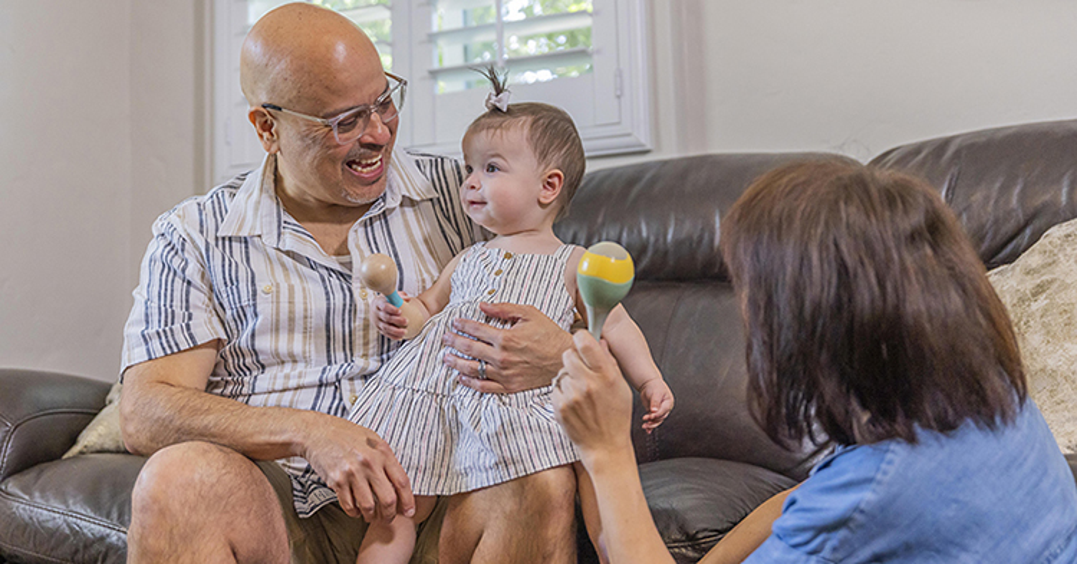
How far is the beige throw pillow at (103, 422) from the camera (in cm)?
186.9
